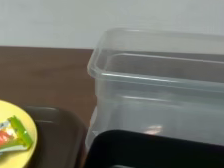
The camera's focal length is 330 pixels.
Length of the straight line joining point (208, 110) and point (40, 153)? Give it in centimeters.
19.8 centimeters
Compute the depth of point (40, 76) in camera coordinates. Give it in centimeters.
51.8 centimeters
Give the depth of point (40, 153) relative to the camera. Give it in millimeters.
355 millimeters
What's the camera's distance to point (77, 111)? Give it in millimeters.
435 millimeters
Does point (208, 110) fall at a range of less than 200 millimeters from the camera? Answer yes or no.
no
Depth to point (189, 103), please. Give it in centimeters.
35.5 centimeters
